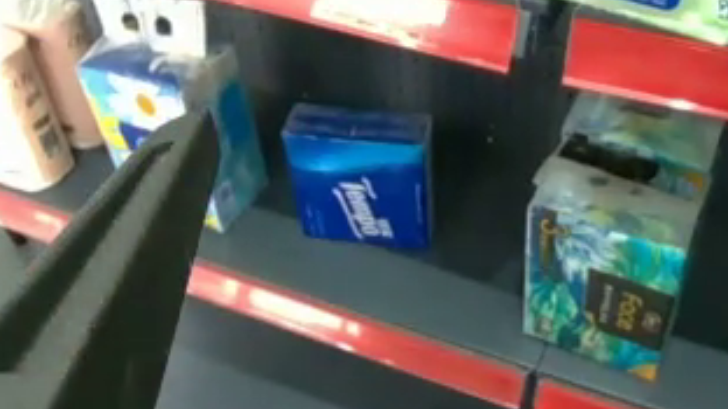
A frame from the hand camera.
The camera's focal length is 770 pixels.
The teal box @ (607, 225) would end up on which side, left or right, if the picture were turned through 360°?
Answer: Right
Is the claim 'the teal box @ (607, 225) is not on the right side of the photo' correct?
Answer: No
